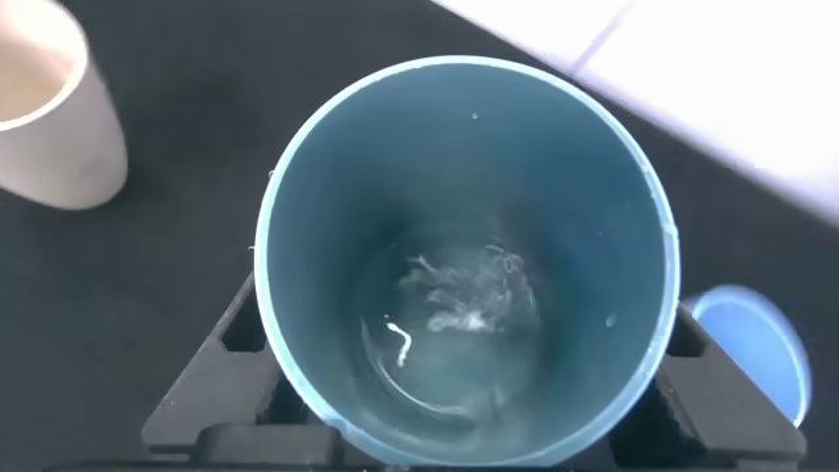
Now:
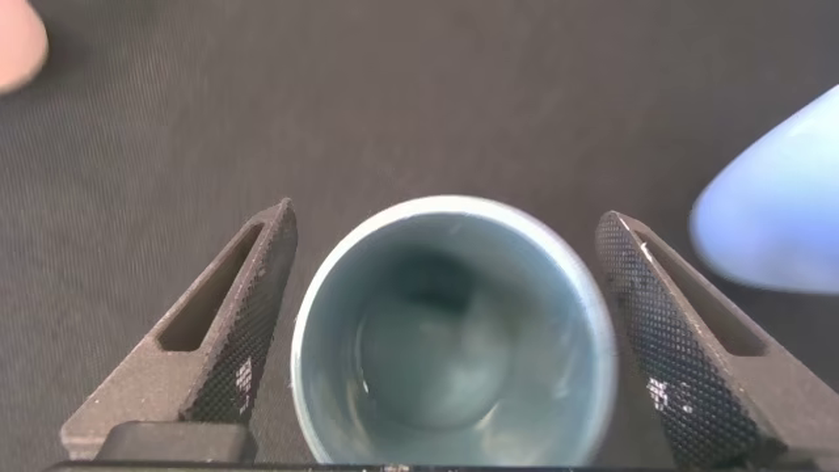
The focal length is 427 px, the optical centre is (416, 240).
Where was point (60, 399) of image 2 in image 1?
out of view
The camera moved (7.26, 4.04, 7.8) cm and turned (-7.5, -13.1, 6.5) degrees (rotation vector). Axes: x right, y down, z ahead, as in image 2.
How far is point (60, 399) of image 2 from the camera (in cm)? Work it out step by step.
Same point in image 1: out of view, so can't triangulate
Depth by eye ≈ 18.5 cm
